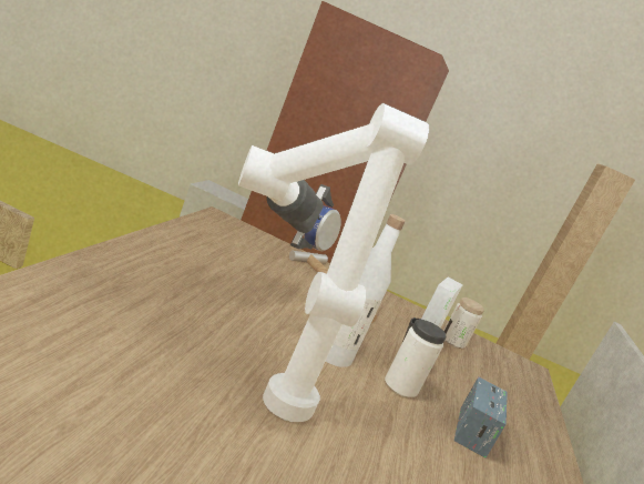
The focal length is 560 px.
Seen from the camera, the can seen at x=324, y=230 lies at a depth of 106.0 cm.
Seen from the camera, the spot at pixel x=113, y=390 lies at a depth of 76.6 cm.
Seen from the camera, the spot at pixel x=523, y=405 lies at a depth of 119.8 cm.
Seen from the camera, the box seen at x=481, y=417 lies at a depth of 93.5 cm.
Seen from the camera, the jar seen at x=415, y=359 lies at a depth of 100.7 cm.
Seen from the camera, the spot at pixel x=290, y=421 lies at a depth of 83.7 cm.
